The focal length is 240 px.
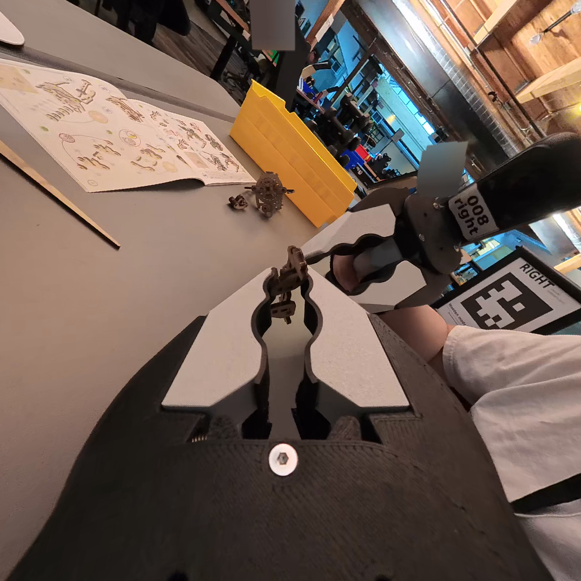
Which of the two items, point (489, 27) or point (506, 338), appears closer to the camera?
point (506, 338)

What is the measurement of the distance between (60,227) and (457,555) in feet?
0.769

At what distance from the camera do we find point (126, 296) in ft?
0.549

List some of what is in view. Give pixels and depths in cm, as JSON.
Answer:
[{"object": "grey table", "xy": [157, 267], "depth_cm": 19.7}, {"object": "yellow bin", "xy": [292, 157], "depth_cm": 48.3}, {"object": "small brown wooden subassembly", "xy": [287, 283], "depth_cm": 12.0}, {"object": "built wooden assembly", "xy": [268, 195], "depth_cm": 37.5}]

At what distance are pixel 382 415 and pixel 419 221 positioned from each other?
0.178 metres

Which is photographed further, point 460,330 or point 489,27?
point 489,27

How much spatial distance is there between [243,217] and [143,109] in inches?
7.26

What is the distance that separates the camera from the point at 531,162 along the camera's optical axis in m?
0.147

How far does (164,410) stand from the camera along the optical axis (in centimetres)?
6.4

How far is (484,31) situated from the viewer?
12.162ft

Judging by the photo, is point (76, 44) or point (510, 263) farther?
point (510, 263)

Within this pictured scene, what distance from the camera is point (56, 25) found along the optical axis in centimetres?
29.7

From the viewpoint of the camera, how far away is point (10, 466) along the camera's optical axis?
9.7 cm

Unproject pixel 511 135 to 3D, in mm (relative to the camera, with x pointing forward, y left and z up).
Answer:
(4558, -4134, 2894)

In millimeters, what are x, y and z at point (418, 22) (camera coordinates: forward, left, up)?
(4205, -2200, 4623)

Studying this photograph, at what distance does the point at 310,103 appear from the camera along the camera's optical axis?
428.1 cm

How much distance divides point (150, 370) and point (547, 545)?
0.350 meters

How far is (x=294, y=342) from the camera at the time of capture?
0.858ft
